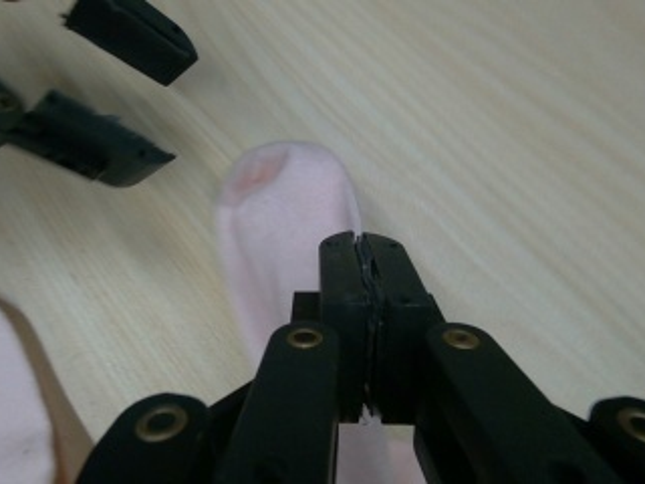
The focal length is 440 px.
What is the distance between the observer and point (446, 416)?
0.210ft

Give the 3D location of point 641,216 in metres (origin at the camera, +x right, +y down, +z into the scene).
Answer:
(0.135, -0.011, 0.185)

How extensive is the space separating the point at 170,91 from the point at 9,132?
0.299 ft

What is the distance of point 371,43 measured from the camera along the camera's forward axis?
0.677 feet

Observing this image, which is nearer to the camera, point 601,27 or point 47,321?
point 47,321

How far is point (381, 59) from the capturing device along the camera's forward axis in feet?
0.67

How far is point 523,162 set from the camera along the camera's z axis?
0.19 meters

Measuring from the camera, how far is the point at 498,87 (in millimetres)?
201

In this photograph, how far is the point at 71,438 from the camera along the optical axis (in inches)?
5.91

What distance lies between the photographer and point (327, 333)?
71 millimetres

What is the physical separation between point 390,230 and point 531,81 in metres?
0.10

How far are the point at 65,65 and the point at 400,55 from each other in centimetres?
15.3

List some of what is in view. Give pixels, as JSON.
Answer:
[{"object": "pink sock", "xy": [283, 214]}]

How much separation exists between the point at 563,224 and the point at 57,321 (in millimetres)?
203

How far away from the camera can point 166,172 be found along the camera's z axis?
0.598 ft

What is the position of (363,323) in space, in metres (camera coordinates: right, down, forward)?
(0.007, 0.015, 0.079)

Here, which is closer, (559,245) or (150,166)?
(150,166)

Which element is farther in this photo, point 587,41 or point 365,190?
point 587,41
